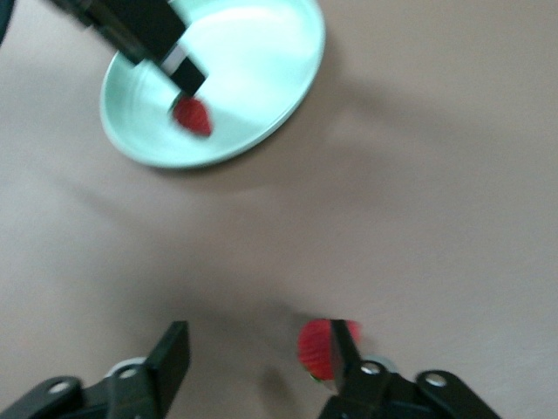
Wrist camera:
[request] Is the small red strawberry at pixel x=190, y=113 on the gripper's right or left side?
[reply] Left.
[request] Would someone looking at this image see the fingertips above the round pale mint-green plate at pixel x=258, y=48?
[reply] No.
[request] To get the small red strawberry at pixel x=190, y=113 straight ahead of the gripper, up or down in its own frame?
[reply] Up.
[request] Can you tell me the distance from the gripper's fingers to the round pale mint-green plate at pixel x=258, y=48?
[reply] 24 centimeters.
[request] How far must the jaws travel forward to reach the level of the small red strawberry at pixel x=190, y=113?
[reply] 11 centimeters.
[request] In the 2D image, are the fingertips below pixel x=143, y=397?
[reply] No.
